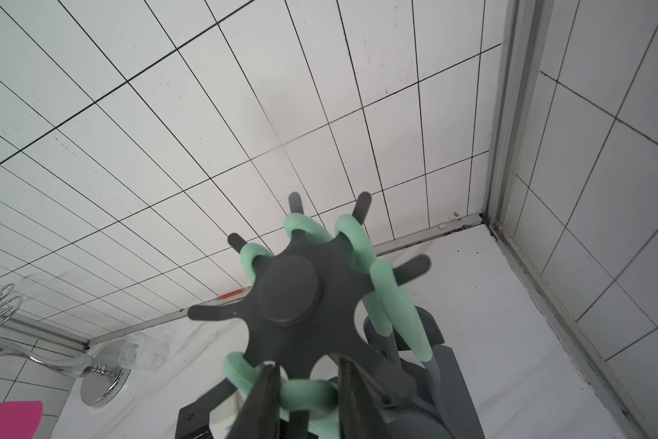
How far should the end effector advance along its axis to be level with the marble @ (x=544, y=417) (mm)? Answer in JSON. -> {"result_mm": 137}
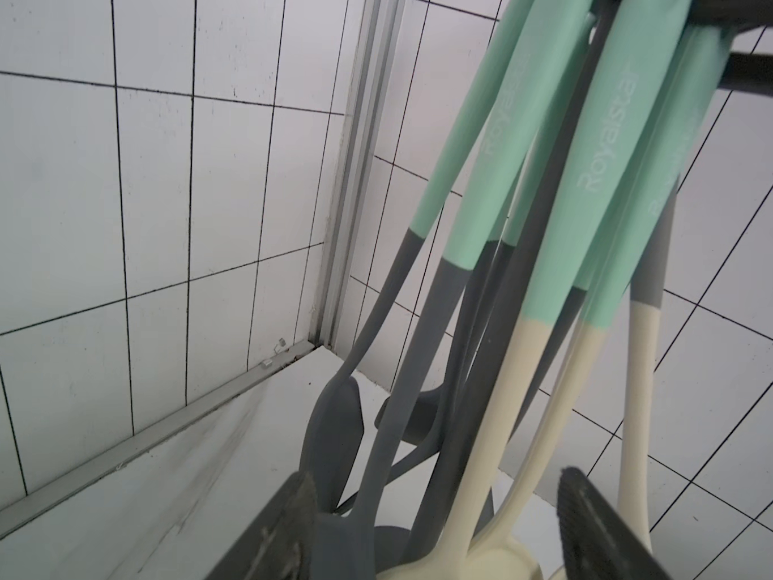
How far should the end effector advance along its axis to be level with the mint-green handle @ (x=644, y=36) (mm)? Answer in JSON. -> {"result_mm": 56}
